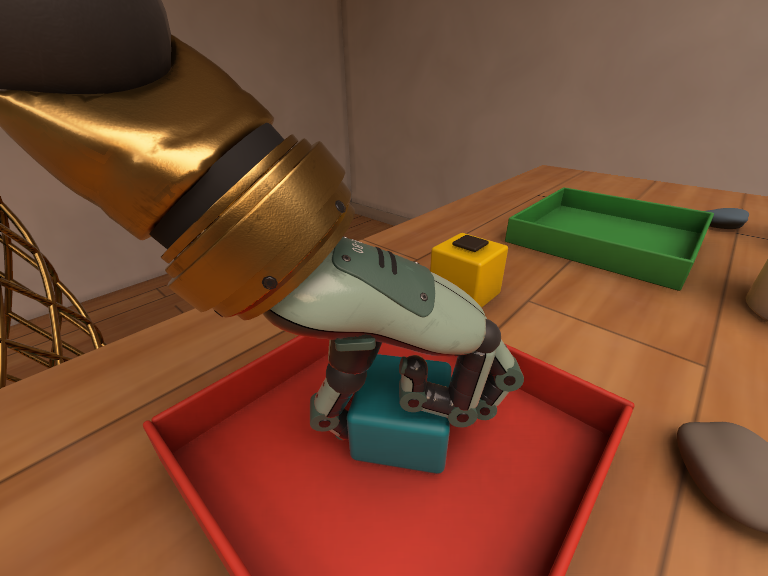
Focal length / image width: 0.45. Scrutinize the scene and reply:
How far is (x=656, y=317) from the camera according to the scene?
31.0 centimetres

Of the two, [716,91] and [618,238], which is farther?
[716,91]

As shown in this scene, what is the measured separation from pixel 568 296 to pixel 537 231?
0.346 ft

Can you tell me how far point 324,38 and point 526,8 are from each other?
1315 mm

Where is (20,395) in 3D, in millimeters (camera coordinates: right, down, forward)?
(-241, 71, 240)

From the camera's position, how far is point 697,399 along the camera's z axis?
0.762 feet

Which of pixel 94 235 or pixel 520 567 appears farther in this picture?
pixel 94 235

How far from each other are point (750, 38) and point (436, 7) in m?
1.403

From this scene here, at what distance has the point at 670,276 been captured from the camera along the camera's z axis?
13.60 inches

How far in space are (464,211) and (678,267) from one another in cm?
27.9

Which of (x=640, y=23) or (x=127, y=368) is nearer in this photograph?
(x=127, y=368)

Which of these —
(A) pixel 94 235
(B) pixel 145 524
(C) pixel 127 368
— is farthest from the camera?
(A) pixel 94 235

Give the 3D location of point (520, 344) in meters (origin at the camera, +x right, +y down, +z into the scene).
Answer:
(0.106, 0.044, 0.281)

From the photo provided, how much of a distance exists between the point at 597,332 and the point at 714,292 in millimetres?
153

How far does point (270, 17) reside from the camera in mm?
2119

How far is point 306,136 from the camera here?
2559mm

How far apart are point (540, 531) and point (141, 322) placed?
201.5cm

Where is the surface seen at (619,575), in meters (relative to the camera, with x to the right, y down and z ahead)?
(0.098, 0.120, 0.152)

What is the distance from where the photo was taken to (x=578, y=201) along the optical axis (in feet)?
1.764

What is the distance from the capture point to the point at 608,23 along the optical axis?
5.066 feet

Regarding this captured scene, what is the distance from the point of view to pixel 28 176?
160.5 centimetres

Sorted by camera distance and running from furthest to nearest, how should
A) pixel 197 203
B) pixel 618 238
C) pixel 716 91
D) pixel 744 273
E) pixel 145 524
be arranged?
1. pixel 716 91
2. pixel 618 238
3. pixel 744 273
4. pixel 145 524
5. pixel 197 203

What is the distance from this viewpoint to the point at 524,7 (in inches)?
67.96
